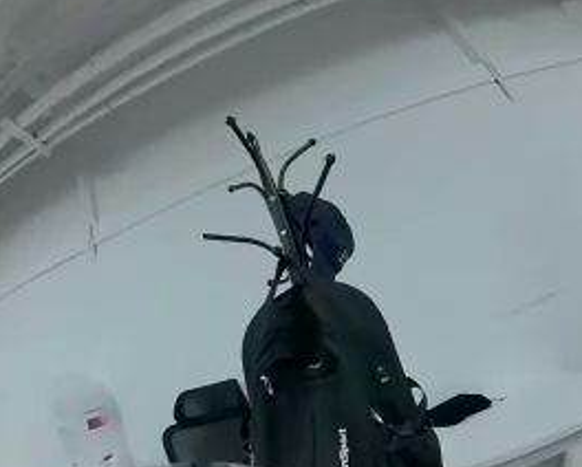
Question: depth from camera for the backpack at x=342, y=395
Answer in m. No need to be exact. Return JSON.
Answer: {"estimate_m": 0.5}

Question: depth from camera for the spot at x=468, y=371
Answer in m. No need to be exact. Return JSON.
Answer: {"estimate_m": 1.3}

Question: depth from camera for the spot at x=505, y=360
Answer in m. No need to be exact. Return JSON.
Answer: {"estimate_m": 1.3}

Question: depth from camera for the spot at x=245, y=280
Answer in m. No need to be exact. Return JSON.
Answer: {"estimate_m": 1.6}

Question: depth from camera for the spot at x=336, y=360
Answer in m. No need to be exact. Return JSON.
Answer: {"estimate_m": 0.5}

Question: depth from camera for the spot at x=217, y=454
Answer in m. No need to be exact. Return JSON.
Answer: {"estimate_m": 1.2}

